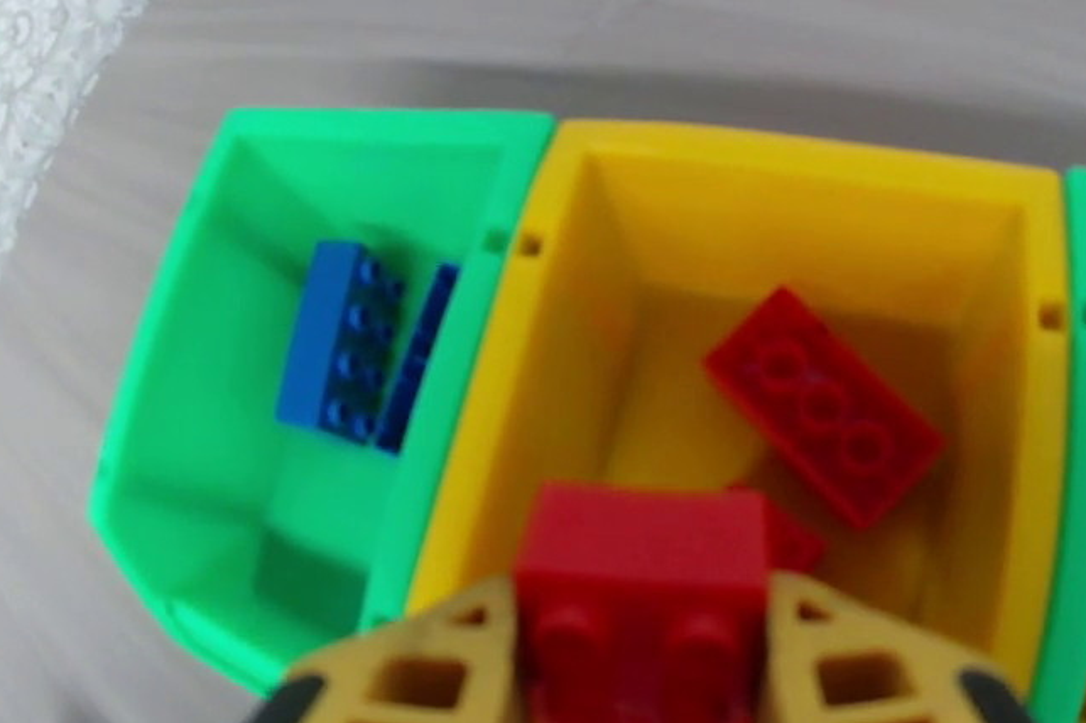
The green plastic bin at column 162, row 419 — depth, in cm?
17.2 centimetres
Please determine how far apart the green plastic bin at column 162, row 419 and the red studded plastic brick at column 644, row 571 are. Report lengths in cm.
17.7 centimetres
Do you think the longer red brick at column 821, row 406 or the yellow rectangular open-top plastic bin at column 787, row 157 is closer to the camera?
the yellow rectangular open-top plastic bin
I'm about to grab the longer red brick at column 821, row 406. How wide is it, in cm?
3.2 centimetres
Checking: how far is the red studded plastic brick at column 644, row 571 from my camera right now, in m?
0.075 metres
